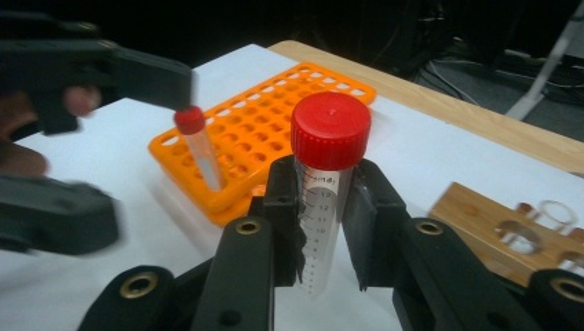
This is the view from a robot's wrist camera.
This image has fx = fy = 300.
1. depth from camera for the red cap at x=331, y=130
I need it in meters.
Around 0.062 m.
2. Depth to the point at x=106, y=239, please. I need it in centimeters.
Close to 8.7 cm.
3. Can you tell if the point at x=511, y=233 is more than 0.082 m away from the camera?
Yes.
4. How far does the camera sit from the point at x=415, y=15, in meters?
Somewhere near 1.392 m.
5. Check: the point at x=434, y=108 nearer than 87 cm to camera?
Yes.
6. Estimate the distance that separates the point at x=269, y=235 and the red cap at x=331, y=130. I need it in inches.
Looks like 1.0 in.
